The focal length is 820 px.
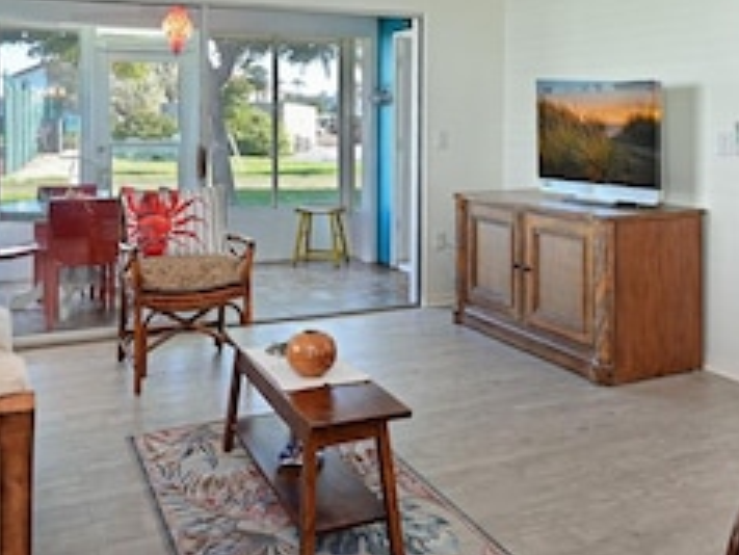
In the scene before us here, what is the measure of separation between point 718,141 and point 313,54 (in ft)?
12.0

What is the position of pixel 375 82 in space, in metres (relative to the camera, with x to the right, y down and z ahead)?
(0.05, -1.78, 7.13)

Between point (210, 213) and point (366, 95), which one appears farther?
point (366, 95)

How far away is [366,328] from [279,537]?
270 cm

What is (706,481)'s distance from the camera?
10.7 feet

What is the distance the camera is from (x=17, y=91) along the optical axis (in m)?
5.31

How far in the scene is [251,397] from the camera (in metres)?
4.11

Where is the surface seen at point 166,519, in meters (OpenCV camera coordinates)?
(-0.68, 0.77, 2.94)

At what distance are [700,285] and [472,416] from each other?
1619 mm

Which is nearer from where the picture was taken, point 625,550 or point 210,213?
point 625,550

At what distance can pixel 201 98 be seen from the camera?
228 inches

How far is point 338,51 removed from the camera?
6969mm

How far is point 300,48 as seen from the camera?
268 inches

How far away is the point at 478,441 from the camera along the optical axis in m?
3.63

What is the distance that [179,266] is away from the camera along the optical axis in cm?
431

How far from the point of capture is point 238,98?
665 centimetres

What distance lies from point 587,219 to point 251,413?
200 cm

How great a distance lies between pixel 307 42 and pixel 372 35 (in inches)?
24.1

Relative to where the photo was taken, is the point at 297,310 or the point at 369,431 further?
the point at 297,310

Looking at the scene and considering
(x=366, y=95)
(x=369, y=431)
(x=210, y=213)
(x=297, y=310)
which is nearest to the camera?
(x=369, y=431)

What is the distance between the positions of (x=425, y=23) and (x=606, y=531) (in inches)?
152

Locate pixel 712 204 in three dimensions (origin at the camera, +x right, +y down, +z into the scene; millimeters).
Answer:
(1875, -433, 4491)

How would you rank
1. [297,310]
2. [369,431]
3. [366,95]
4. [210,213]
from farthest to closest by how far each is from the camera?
[366,95] → [297,310] → [210,213] → [369,431]
